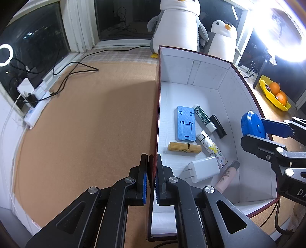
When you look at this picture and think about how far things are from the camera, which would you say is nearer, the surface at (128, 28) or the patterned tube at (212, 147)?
patterned tube at (212, 147)
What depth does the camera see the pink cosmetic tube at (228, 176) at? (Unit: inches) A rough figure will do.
6
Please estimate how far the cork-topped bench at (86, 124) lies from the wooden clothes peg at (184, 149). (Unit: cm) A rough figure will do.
20
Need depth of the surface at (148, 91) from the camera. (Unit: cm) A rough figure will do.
27
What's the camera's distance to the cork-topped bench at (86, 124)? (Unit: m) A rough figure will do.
0.22
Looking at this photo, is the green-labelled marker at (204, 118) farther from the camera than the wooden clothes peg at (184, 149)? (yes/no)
Yes.
